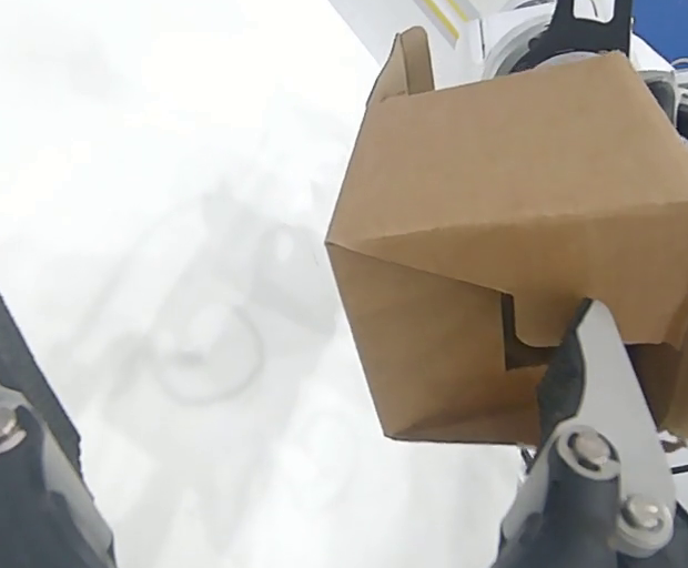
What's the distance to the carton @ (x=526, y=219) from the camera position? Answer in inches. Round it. Depth: 5 inches.
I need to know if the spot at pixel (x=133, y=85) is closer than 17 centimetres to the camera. No.
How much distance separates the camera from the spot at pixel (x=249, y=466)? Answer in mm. About 320 millimetres.
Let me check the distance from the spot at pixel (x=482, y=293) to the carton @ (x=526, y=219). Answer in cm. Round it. About 2 centimetres, straight-line.
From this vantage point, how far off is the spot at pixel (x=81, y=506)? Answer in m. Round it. 0.08 metres from the camera.
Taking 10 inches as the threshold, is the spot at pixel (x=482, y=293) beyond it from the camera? No.
